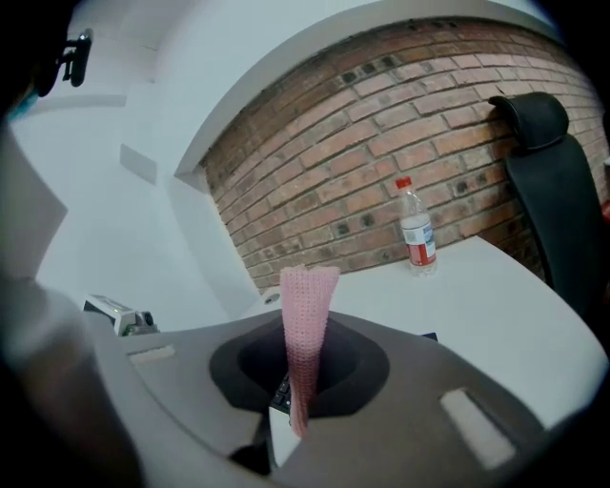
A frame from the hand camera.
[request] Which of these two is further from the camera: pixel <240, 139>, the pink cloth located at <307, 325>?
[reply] Pixel <240, 139>
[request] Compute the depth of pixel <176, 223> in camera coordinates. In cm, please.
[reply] 48.3 cm
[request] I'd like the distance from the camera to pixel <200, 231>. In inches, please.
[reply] 22.0 in
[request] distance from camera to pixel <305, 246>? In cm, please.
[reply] 50.6 cm
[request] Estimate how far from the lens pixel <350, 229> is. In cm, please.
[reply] 42.6 cm
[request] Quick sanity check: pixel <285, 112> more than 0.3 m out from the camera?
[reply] Yes
